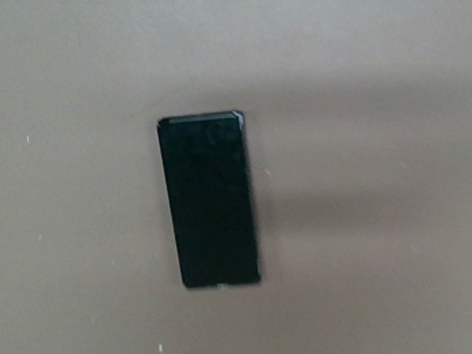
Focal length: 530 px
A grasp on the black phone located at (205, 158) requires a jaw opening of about 2.8 in.
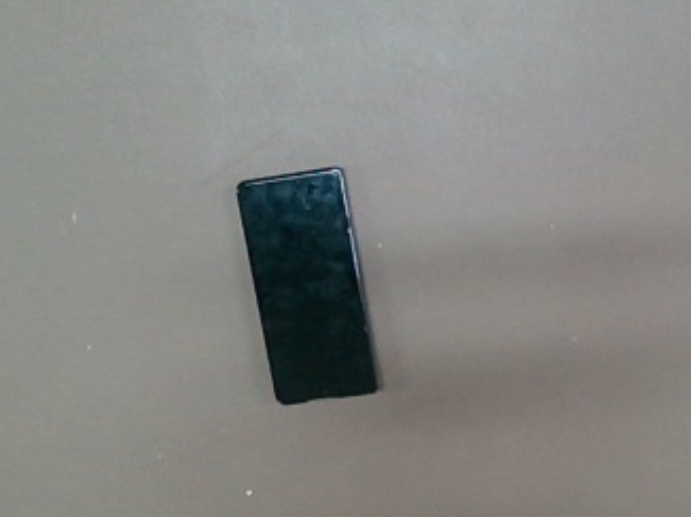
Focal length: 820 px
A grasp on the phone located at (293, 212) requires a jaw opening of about 2.9 in.
